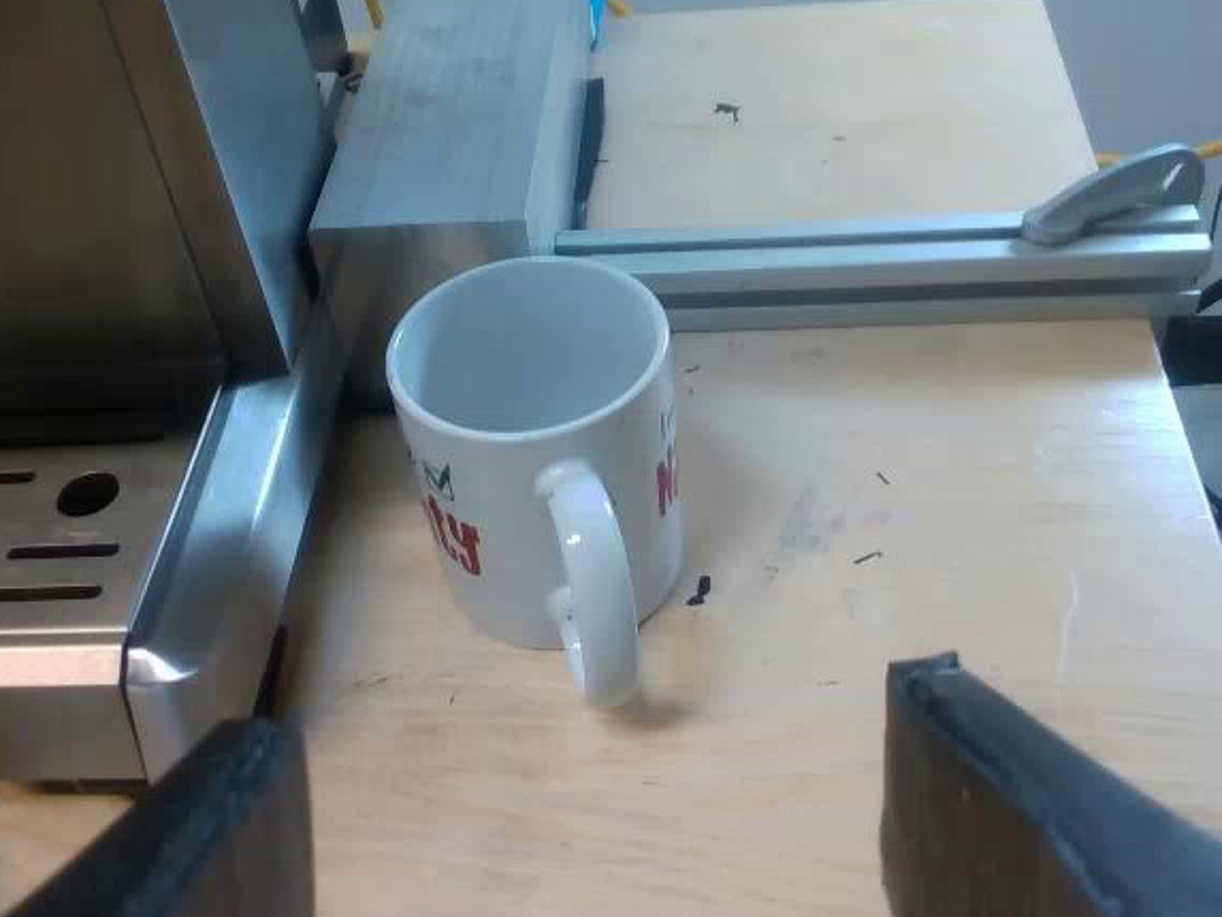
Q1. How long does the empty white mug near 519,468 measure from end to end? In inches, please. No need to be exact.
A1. 5 inches

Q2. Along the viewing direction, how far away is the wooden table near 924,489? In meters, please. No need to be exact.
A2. 0.44 meters

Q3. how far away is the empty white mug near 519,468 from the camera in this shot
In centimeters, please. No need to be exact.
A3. 35 centimeters

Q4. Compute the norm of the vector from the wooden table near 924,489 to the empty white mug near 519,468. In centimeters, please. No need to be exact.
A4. 16 centimeters

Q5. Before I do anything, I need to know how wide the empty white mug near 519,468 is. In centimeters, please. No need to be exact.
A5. 7 centimeters

